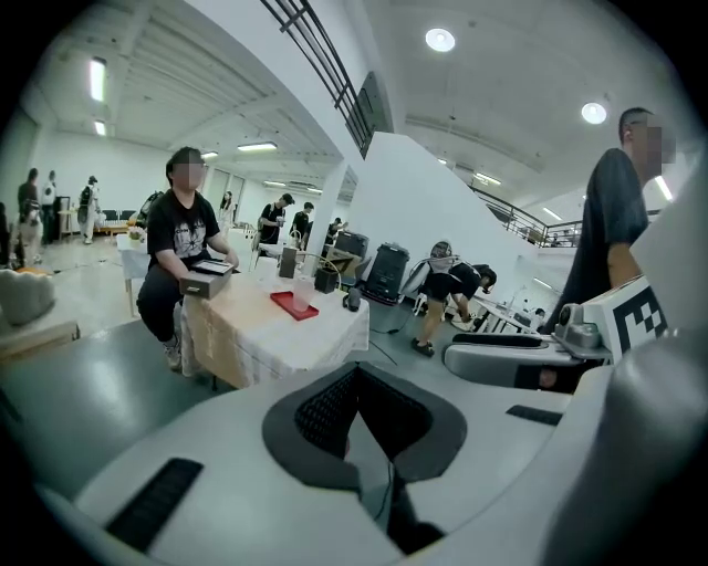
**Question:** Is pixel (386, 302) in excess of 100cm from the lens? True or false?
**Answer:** true

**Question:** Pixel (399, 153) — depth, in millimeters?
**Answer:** about 3086mm

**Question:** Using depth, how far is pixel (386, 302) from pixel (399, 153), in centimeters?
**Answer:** about 325.9cm

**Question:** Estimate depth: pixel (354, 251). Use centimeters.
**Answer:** about 302.7cm

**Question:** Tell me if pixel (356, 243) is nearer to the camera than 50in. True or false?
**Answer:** false

